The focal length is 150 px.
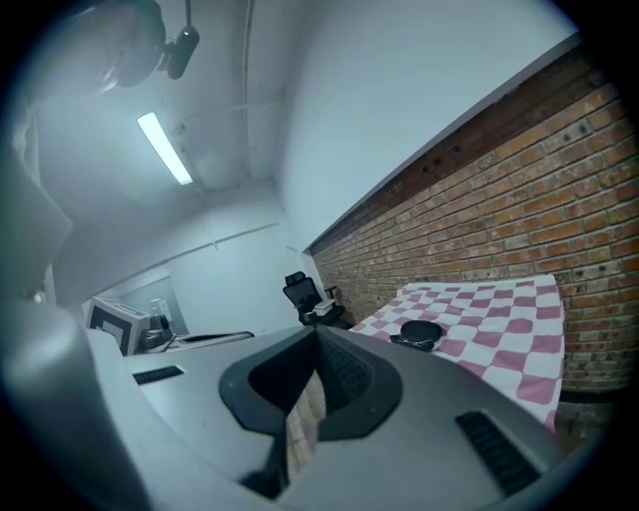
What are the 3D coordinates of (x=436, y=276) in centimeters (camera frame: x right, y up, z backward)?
(69.3, -13.6, -76.4)

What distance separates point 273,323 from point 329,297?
1.196 metres

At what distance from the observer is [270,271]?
2.658 meters

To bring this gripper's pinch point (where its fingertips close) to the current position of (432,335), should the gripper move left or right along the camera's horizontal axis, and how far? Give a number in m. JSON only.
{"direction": "right", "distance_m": 0.375}

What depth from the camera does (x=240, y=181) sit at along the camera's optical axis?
2679 millimetres

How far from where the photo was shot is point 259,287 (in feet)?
8.395

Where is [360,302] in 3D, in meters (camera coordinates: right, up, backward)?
(0.482, -0.579, -1.715)

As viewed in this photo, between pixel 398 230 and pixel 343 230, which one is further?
pixel 343 230

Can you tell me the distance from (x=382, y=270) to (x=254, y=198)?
2.700 metres

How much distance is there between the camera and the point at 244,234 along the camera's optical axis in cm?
261.0

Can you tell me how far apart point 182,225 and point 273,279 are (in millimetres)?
2101

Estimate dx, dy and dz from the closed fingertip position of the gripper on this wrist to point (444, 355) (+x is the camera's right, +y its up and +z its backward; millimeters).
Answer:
(362, -237, -202)

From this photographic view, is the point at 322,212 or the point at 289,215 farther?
the point at 289,215

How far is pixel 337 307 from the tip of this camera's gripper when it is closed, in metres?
2.070

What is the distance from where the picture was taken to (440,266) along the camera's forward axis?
726 mm

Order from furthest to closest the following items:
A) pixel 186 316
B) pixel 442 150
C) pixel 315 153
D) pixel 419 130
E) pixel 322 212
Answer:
pixel 186 316 → pixel 322 212 → pixel 315 153 → pixel 442 150 → pixel 419 130

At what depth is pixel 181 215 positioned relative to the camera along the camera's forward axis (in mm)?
2283

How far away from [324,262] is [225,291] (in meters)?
1.837

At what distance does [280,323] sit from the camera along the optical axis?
8.399 ft

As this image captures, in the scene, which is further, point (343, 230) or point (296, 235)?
point (296, 235)

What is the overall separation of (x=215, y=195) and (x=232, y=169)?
0.664m

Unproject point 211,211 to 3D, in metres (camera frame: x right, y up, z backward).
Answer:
(-2.099, 0.831, -2.480)

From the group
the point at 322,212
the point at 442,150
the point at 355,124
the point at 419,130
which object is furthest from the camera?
the point at 322,212

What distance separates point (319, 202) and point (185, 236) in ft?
8.712

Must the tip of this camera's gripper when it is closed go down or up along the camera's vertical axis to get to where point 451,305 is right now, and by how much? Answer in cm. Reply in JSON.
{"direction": "down", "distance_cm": 16.8}

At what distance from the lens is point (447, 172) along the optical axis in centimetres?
53.0

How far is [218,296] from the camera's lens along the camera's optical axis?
2.330 metres
